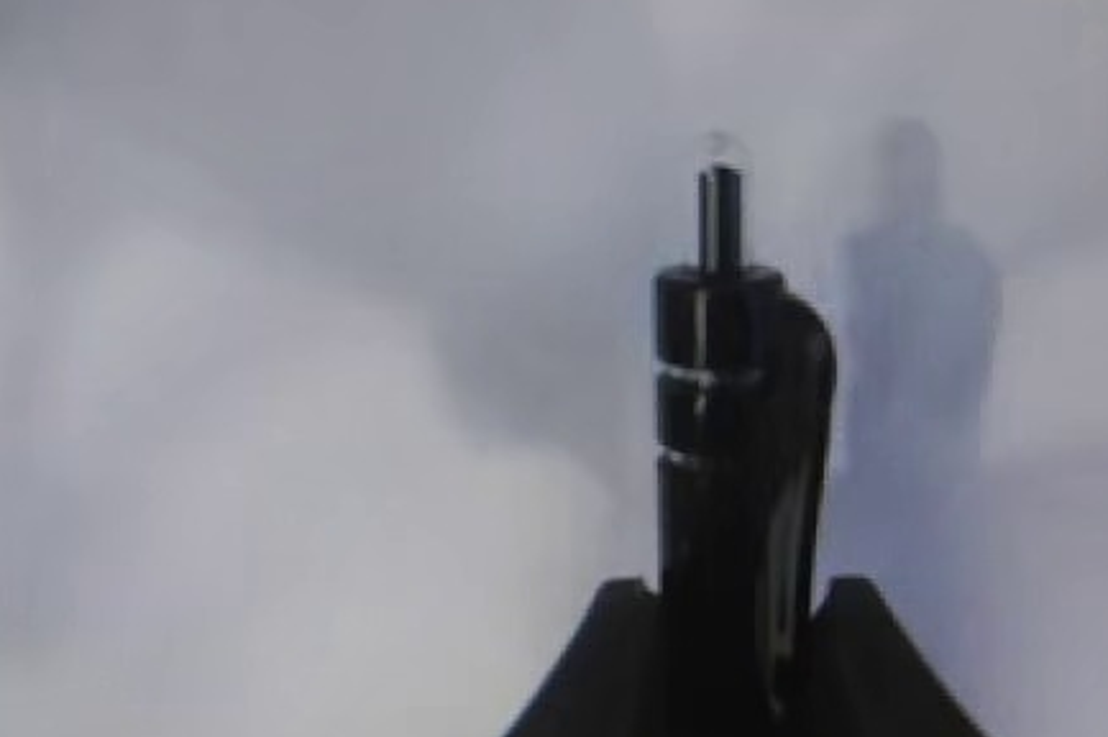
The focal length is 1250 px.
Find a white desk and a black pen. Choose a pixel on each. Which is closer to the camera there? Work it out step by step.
White desk: pixel (226, 431), depth: about 14.5 cm
Black pen: pixel (730, 431), depth: about 10.4 cm
Depths: 10.4 < 14.5
Closer to the camera: black pen
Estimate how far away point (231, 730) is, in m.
0.15
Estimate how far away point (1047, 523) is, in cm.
15.1
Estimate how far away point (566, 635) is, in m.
0.15
